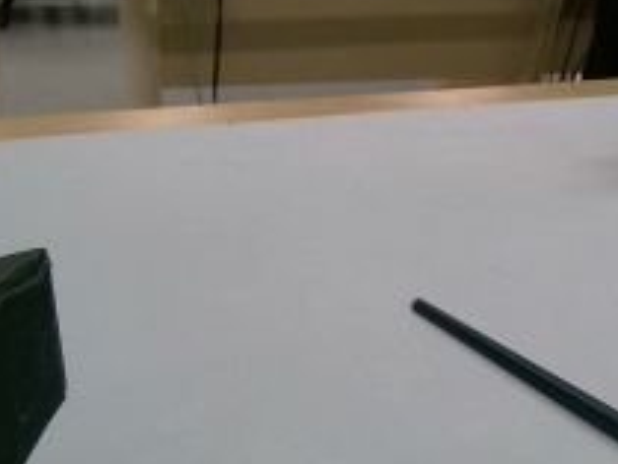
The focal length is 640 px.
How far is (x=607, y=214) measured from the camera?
375 mm

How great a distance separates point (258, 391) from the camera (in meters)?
0.22

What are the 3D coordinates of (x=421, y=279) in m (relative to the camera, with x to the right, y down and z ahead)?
(0.052, 0.022, 0.297)

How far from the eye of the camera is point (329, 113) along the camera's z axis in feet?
1.82

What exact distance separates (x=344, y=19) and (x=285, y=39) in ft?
0.57

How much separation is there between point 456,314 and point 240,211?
0.13m

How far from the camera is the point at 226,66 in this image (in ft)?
5.55

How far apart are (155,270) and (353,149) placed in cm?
19.1

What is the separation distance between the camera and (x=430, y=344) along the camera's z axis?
0.26 meters

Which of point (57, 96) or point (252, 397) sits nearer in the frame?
point (252, 397)

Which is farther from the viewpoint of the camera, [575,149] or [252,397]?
[575,149]

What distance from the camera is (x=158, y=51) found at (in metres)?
1.61

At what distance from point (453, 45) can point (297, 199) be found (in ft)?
5.58

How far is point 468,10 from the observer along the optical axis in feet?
6.14

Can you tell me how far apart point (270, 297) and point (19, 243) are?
122mm

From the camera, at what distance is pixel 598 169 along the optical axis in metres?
0.43

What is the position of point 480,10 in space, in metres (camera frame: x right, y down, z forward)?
(0.498, -0.643, 1.888)

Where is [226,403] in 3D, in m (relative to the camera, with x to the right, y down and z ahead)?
(-0.028, 0.059, 0.217)

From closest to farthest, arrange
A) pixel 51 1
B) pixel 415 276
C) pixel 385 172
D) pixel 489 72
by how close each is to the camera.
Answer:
pixel 415 276
pixel 385 172
pixel 489 72
pixel 51 1

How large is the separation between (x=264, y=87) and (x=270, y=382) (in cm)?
162.2

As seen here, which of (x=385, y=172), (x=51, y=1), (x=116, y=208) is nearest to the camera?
(x=116, y=208)

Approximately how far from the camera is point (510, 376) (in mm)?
240

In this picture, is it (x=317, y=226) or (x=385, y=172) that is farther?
(x=385, y=172)
